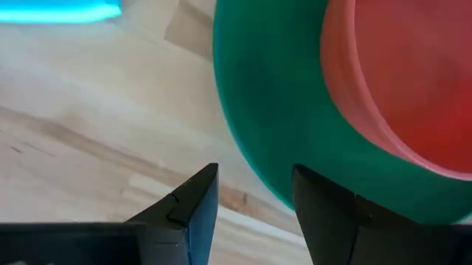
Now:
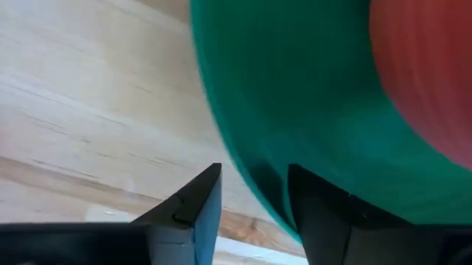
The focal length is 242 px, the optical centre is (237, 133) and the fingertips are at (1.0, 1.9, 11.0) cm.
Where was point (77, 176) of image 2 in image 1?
[126, 152]
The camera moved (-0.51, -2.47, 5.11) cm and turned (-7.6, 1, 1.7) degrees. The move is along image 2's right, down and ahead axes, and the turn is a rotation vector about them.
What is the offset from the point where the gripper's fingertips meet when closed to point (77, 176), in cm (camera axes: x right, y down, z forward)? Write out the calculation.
Match in image 1: (126, 152)
Lens distortion: small
Corrected for the turn = (126, 152) rotated by (7.6, -1, -1.7) degrees = (121, 123)
Parallax in y = 123 - 176 = -53 px
Pixels from centre = 123 - 133 = -10 px
Depth = (focal length × move down - pixels from centre × move ahead) / parallax = (242 × (-2.47) - (-10) × 5.11) / (-53) = (-597.74 - (-51.1)) / (-53) = -546.64 / (-53) = 10.3 cm
Right of the camera = (x - centre x) × depth / focal length = (77 - 237) × 10.3 / 242 = -6.8 cm
Down from the camera = (y - centre y) × depth / focal length = (176 - 133) × 10.3 / 242 = 1.8 cm
From the fingertips = (right, down, depth) - fingertips = (-6.8, 1.8, 10.3) - (1.0, 1.9, 11.0) = (-7.8, -0.1, -0.7) cm
Between the fingers? no
